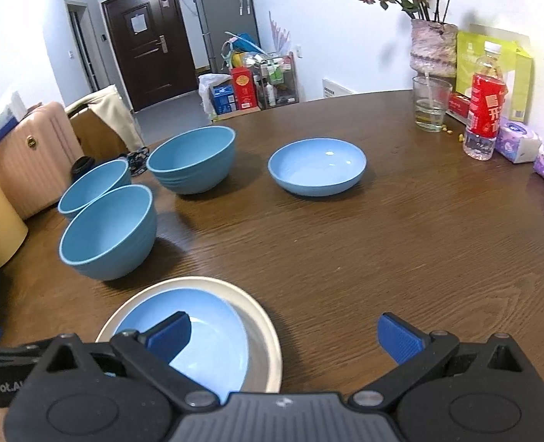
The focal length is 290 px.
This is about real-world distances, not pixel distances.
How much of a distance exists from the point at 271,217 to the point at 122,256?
0.201 metres

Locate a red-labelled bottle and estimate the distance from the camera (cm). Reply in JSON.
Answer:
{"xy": [483, 117], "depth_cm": 37.7}

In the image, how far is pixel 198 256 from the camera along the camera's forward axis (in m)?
0.356

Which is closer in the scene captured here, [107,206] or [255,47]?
[107,206]

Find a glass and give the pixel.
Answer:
(431,102)

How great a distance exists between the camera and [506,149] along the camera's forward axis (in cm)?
41.8

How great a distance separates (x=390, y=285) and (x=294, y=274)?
10.5cm

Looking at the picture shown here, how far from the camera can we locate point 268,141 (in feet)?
1.895

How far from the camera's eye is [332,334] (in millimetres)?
249

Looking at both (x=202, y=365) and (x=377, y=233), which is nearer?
(x=202, y=365)

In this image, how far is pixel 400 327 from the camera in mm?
103

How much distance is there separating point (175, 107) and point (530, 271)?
447.0 centimetres

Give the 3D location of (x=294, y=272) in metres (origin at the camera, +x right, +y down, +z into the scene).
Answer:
(0.024, 0.057, 0.314)

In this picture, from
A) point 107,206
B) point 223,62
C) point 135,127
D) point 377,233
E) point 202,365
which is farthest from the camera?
point 223,62

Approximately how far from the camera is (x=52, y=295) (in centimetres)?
34.8

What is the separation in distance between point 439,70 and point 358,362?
703 millimetres

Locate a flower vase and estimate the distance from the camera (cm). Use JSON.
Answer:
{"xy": [433, 47], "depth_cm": 53.1}

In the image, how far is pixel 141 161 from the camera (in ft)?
1.997

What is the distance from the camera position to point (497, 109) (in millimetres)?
355

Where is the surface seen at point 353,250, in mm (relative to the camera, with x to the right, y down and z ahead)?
(94, 34, 323)
